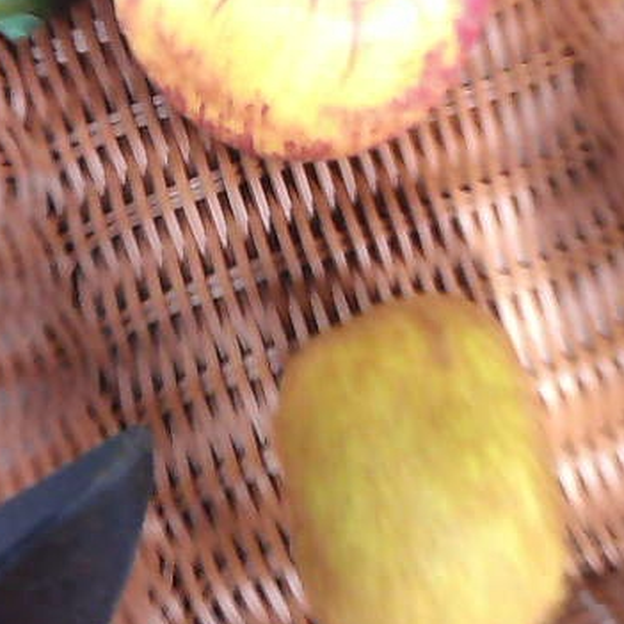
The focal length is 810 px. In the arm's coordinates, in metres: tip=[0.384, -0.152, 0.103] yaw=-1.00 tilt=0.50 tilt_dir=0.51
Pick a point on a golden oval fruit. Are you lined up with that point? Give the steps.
Golden oval fruit: at (420, 482)
Spot straight below the gripper: (420, 435)
Gap right in the image ~ 0.000 m
Gap up in the image ~ -0.008 m
Image right, in the arm's axes = (cos(yaw), sin(yaw)) = (cos(-1.00), sin(-1.00)) = (0.540, -0.841)
Image up, in the arm's axes = (-sin(yaw), cos(yaw)) = (0.841, 0.540)
Move = gap right * image right + gap up * image up = 0.000 * (0.540, -0.841) + (-0.008) * (0.841, 0.540) = (-0.007, -0.004) m
Goal = tip + move = (0.384, -0.152) + (-0.007, -0.004) = (0.377, -0.156) m
Distance to move = sqrt((-0.007)**2 + (-0.004)**2) = 0.008 m
Lined up (within 0.02 m)? 0.008 < 0.02, so yes
